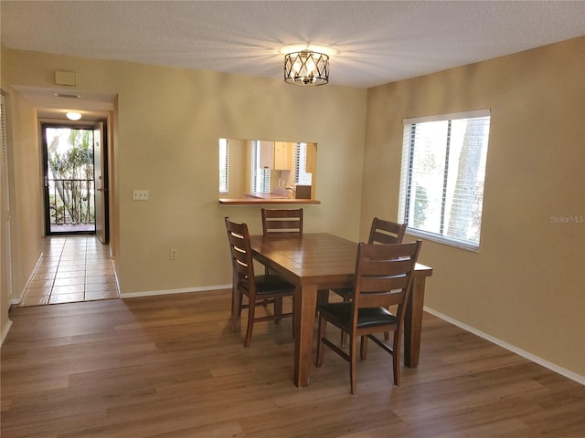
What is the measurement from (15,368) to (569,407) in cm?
345

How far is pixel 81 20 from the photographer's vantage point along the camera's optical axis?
2.88 m

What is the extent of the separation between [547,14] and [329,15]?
4.06 feet

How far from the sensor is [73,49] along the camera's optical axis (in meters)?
3.67

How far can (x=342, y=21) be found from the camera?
8.95ft

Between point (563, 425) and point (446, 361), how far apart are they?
85cm

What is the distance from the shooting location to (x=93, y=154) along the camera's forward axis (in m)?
7.60

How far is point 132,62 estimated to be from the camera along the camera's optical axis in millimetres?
4082

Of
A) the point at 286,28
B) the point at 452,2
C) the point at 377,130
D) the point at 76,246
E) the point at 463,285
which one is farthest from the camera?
the point at 76,246

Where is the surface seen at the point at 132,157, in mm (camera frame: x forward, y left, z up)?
(4234, 1535, 594)

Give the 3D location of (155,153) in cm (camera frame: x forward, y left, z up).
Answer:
(432, 134, 64)

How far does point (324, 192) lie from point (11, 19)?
3336 mm

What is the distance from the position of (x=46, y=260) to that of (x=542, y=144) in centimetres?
585

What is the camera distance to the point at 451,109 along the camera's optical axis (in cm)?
397

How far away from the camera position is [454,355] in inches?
130

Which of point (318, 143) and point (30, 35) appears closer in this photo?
point (30, 35)

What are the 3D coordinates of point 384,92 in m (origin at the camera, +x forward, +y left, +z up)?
(4.87, -1.02, 1.40)

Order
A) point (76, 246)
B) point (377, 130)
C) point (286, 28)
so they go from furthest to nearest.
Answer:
1. point (76, 246)
2. point (377, 130)
3. point (286, 28)

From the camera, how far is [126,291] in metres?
4.38

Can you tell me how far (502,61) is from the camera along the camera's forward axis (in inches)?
137

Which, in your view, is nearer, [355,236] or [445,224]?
[445,224]

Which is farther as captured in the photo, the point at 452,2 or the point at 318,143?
the point at 318,143

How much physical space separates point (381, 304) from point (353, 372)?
45 centimetres
